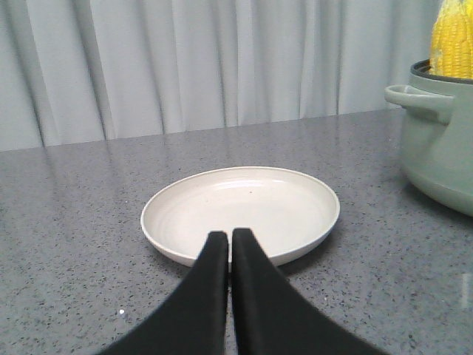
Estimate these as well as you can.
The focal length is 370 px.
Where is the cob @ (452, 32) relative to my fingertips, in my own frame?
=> 242 mm to the right, then 57 mm up, then 307 mm forward
